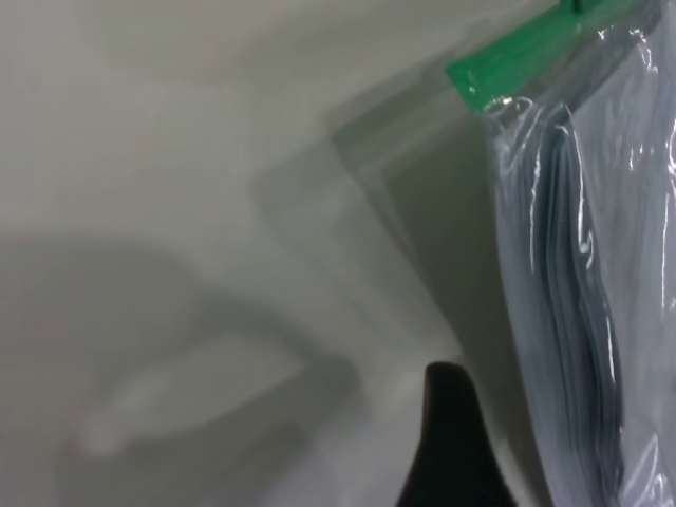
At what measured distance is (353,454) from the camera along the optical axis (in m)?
0.161

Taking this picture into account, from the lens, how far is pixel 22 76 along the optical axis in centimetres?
12.7

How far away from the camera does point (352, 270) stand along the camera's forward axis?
0.558ft

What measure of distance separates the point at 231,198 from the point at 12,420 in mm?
64

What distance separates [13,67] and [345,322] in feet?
0.305

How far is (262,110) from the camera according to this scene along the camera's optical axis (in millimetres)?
158

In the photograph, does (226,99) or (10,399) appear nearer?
(10,399)

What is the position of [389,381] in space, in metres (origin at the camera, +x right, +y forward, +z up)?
(0.012, 0.170, -0.032)

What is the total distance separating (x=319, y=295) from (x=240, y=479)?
1.85 inches

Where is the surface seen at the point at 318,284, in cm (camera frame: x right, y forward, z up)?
(-0.7, 16.4, -0.6)

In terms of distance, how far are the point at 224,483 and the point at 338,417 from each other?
32 mm

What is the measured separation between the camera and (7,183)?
0.124 m

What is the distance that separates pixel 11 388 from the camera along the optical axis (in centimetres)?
12.1

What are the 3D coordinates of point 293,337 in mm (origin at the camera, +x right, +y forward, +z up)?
(-13, 158, -19)

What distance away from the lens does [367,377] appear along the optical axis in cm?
16.6

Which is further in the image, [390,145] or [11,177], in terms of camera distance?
[390,145]

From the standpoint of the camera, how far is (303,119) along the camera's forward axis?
0.167 meters

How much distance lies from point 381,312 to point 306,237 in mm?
30

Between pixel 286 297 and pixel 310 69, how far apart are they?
0.199 feet

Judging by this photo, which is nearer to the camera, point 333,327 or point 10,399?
point 10,399

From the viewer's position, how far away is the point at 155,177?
143 millimetres
